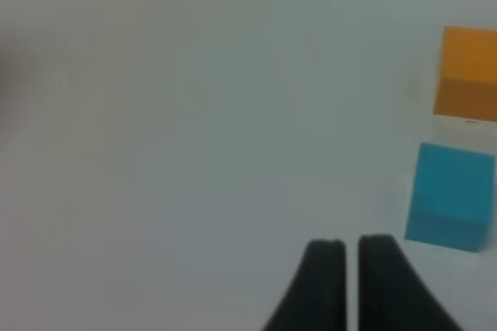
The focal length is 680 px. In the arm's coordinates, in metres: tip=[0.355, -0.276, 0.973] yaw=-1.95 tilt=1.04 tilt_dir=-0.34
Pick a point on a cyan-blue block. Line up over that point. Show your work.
Cyan-blue block: pixel (452, 200)
Where the gripper would land: below the image
Gap right in the image ~ 0.051 m
Gap up in the image ~ 0.124 m
Image right, in the arm's axes = (cos(yaw), sin(yaw)) = (cos(-1.95), sin(-1.95)) = (-0.370, -0.929)
Image up, in the arm's axes = (-sin(yaw), cos(yaw)) = (0.929, -0.370)
Move = gap right * image right + gap up * image up = 0.051 * (-0.370, -0.929) + 0.124 * (0.929, -0.370) = (0.096, -0.093) m
Target = tip + move = (0.355, -0.276) + (0.096, -0.093) = (0.451, -0.369) m
Distance to move = sqrt(0.096**2 + (-0.093)**2) = 0.134 m
Already lined up (within 0.02 m)? 0.134 >= 0.02, so no
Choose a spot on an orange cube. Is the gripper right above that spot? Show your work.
Orange cube: pixel (474, 81)
Where the gripper would land: below the image
Gap right in the image ~ 0.073 m
Gap up in the image ~ 0.199 m
Image right, in the arm's axes = (cos(yaw), sin(yaw)) = (cos(-1.95), sin(-1.95)) = (-0.370, -0.929)
Image up, in the arm's axes = (-sin(yaw), cos(yaw)) = (0.929, -0.370)
Move = gap right * image right + gap up * image up = 0.073 * (-0.370, -0.929) + 0.199 * (0.929, -0.370) = (0.158, -0.141) m
Target = tip + move = (0.355, -0.276) + (0.158, -0.141) = (0.513, -0.417) m
Distance to move = sqrt(0.158**2 + (-0.141)**2) = 0.212 m
Lined up (within 0.02 m)? 0.212 >= 0.02, so no
